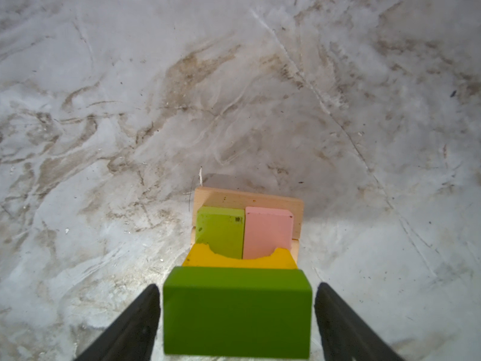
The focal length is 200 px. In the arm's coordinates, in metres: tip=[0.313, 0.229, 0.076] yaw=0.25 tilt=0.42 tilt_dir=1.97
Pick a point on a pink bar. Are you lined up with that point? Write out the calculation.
Pink bar: at (267, 222)
Where the gripper would land: (236, 294)
Gap right in the picture ≈ 0.017 m
Gap up in the picture ≈ 0.025 m
Picture right, in the arm's axes = (cos(yaw), sin(yaw)) = (cos(0.25), sin(0.25)) = (0.969, 0.247)
Picture up, in the arm's axes = (-sin(yaw), cos(yaw)) = (-0.247, 0.969)
Move = gap right × picture right + gap up × picture up = 0.017 × (0.969, 0.247) + 0.025 × (-0.247, 0.969) = (0.010, 0.028) m
Target = tip + move = (0.313, 0.229) + (0.010, 0.028) = (0.323, 0.257) m
Length of the move = √(0.010² + 0.028²) = 0.030 m
Lined up (within 0.02 m)? 0.030 ≥ 0.02, so no
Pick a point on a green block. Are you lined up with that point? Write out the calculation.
Green block: at (237, 312)
Where the gripper would land: (236, 294)
Gap right in the picture ≈ 0.001 m
Gap up in the picture ≈ 0.002 m
Picture right, in the arm's axes = (cos(yaw), sin(yaw)) = (cos(0.25), sin(0.25)) = (0.969, 0.247)
Picture up, in the arm's axes = (-sin(yaw), cos(yaw)) = (-0.247, 0.969)
Move = gap right × picture right + gap up × picture up = 0.001 × (0.969, 0.247) + 0.002 × (-0.247, 0.969) = (0.000, 0.002) m
Target = tip + move = (0.313, 0.229) + (0.000, 0.002) = (0.313, 0.231) m
Length of the move = √(0.000² + 0.002²) = 0.002 m
Lined up (within 0.02 m)? 0.002 < 0.02, so yes
